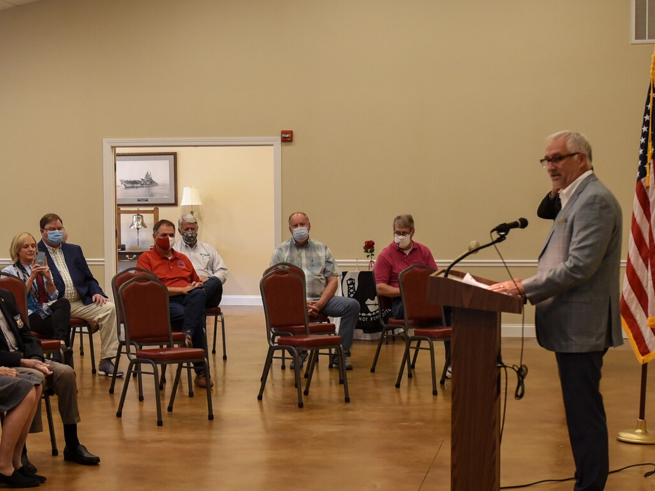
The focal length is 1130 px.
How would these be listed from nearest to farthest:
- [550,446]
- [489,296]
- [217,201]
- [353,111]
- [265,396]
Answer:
1. [489,296]
2. [550,446]
3. [265,396]
4. [353,111]
5. [217,201]

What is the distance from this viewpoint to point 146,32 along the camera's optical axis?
12.3 meters

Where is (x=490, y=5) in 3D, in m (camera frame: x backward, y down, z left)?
(-11.69, -2.39, -1.60)

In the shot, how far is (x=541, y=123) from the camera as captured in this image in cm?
1164

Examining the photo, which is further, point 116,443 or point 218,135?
point 218,135

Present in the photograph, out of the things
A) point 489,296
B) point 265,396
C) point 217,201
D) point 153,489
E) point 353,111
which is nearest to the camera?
point 489,296

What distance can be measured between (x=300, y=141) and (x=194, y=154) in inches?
123

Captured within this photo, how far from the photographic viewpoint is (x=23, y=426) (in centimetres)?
551

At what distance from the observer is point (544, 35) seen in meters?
11.6

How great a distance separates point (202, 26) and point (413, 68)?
7.53ft

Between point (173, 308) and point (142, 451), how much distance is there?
8.59 ft

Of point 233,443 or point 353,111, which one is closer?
point 233,443

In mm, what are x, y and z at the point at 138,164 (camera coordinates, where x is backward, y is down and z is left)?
(-14636, -1059, 2456)

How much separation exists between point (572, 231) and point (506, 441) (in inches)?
85.6

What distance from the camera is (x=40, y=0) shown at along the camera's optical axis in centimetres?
1240

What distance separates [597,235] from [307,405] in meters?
3.49

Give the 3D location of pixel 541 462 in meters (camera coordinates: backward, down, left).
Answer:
(-6.04, 1.15, -1.12)

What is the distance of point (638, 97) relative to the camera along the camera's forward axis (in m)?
11.5

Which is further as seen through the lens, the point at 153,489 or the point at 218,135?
the point at 218,135

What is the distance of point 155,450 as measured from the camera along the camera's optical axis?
6338 millimetres

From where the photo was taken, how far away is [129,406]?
7.72 meters

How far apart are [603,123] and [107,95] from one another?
5.19 meters

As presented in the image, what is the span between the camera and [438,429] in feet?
22.6
